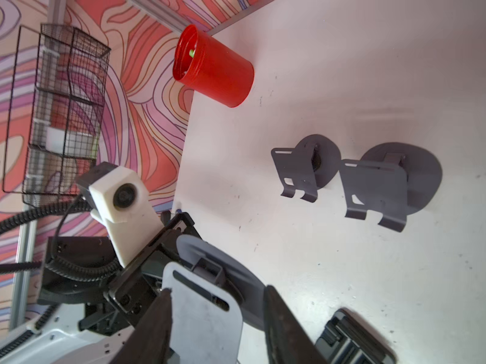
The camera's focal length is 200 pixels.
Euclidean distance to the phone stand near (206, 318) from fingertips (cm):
3.5
